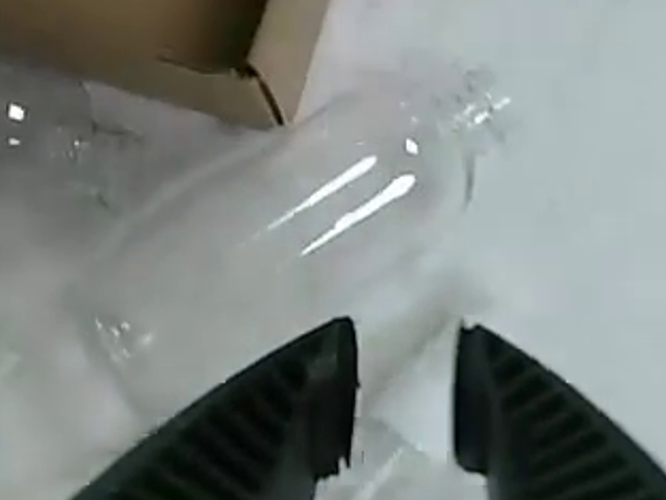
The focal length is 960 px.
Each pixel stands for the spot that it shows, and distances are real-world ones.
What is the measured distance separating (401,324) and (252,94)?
7.4 cm

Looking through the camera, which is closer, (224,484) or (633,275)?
(224,484)

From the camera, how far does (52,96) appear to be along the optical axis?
0.255 metres

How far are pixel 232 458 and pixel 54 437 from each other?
0.487 feet

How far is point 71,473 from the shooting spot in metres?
0.242

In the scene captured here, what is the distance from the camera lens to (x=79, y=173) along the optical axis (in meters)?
0.252

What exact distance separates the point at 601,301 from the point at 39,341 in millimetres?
142

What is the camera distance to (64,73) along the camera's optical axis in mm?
251

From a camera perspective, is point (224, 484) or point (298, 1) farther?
point (298, 1)

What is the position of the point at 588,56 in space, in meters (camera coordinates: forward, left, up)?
(0.248, -0.067, 0.051)

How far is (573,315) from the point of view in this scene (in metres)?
0.239

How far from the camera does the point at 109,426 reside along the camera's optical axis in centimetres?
24.2

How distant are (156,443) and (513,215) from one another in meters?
0.151

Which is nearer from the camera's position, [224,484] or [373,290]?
[224,484]

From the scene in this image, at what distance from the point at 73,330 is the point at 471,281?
10.1cm

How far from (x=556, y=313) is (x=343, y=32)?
92 millimetres

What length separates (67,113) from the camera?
0.834ft

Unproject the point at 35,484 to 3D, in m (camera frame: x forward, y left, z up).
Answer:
(0.243, 0.072, -0.057)

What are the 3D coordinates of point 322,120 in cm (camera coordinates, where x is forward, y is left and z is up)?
(25.0, 0.3, 3.4)

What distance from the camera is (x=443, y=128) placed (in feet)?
0.810

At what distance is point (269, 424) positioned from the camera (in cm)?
11.6
